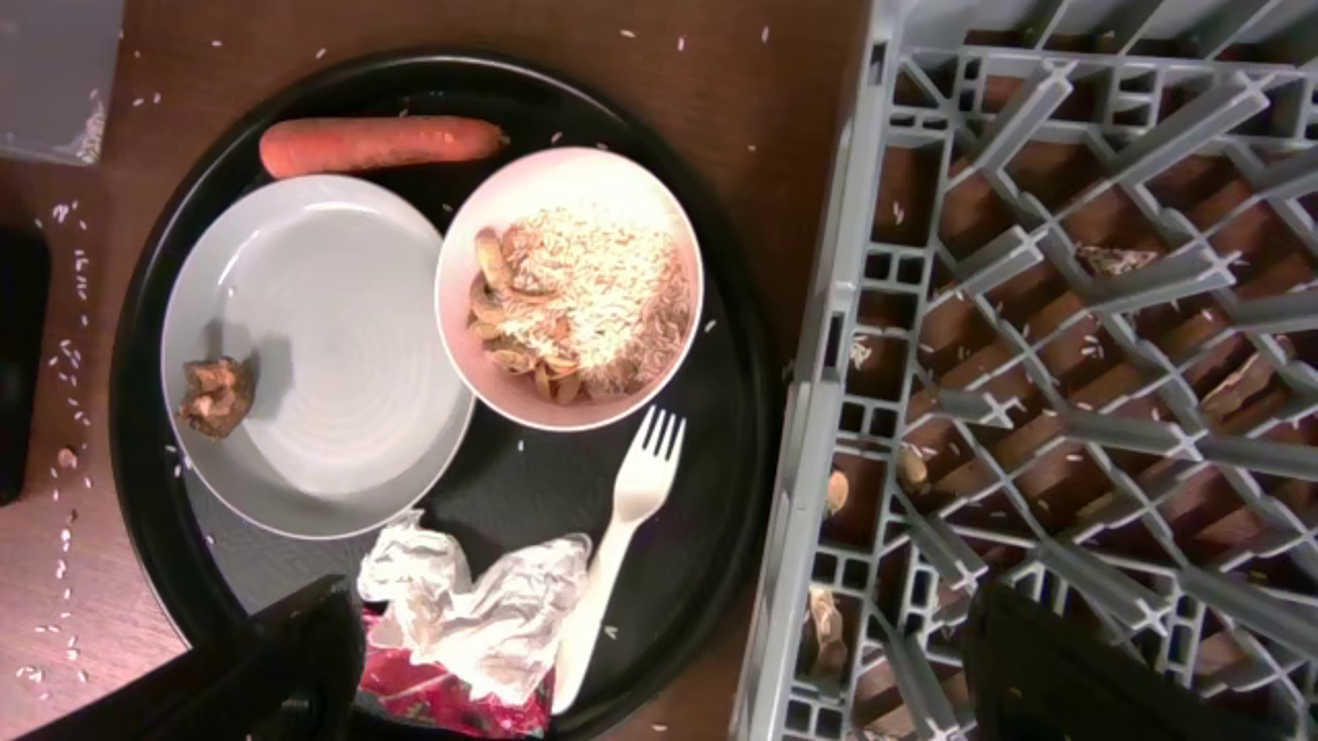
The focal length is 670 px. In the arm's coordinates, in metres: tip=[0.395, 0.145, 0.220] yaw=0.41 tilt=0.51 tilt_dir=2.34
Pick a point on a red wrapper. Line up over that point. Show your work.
Red wrapper: pixel (443, 696)
Going straight down, the gripper lands at: (748, 467)
Error right in the image: about -0.150 m
Error up in the image: about -0.116 m
Image right, in the arm's axes = (cos(yaw), sin(yaw)) = (cos(0.41), sin(0.41)) = (0.917, 0.399)
Image up, in the arm's axes = (-sin(yaw), cos(yaw)) = (-0.399, 0.917)
Move = error right * image right + error up * image up = -0.150 * (0.917, 0.399) + (-0.116) * (-0.399, 0.917) = (-0.091, -0.166) m
Target = tip + move = (0.395, 0.145) + (-0.091, -0.166) = (0.304, -0.021) m
Length of the move = sqrt((-0.091)^2 + (-0.166)^2) = 0.189 m
Already lined up (within 0.02 m)? 0.189 >= 0.02, so no
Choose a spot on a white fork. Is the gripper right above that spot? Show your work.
White fork: pixel (618, 546)
Going straight down, the gripper lands at: (748, 467)
Error right in the image: about -0.060 m
Error up in the image: about -0.037 m
Image right, in the arm's axes = (cos(yaw), sin(yaw)) = (cos(0.41), sin(0.41)) = (0.917, 0.399)
Image up, in the arm's axes = (-sin(yaw), cos(yaw)) = (-0.399, 0.917)
Move = error right * image right + error up * image up = -0.060 * (0.917, 0.399) + (-0.037) * (-0.399, 0.917) = (-0.040, -0.058) m
Target = tip + move = (0.395, 0.145) + (-0.040, -0.058) = (0.355, 0.087) m
Length of the move = sqrt((-0.040)^2 + (-0.058)^2) = 0.070 m
Lined up (within 0.02 m)? 0.070 >= 0.02, so no
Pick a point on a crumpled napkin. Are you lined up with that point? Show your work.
Crumpled napkin: pixel (474, 608)
Going straight down, the gripper lands at: (748, 467)
Error right in the image: about -0.133 m
Error up in the image: about -0.071 m
Image right, in the arm's axes = (cos(yaw), sin(yaw)) = (cos(0.41), sin(0.41)) = (0.917, 0.399)
Image up, in the arm's axes = (-sin(yaw), cos(yaw)) = (-0.399, 0.917)
Move = error right * image right + error up * image up = -0.133 * (0.917, 0.399) + (-0.071) * (-0.399, 0.917) = (-0.094, -0.118) m
Target = tip + move = (0.395, 0.145) + (-0.094, -0.118) = (0.301, 0.027) m
Length of the move = sqrt((-0.094)^2 + (-0.118)^2) = 0.151 m
Lined up (within 0.02 m)? 0.151 >= 0.02, so no
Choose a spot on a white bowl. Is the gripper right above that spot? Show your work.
White bowl: pixel (571, 289)
Going straight down, the gripper lands at: (748, 467)
Error right in the image: about -0.079 m
Error up in the image: about 0.082 m
Image right, in the arm's axes = (cos(yaw), sin(yaw)) = (cos(0.41), sin(0.41)) = (0.917, 0.399)
Image up, in the arm's axes = (-sin(yaw), cos(yaw)) = (-0.399, 0.917)
Move = error right * image right + error up * image up = -0.079 * (0.917, 0.399) + 0.082 * (-0.399, 0.917) = (-0.105, 0.044) m
Target = tip + move = (0.395, 0.145) + (-0.105, 0.044) = (0.290, 0.189) m
Length of the move = sqrt((-0.105)^2 + 0.044^2) = 0.114 m
Lined up (within 0.02 m)? 0.114 >= 0.02, so no
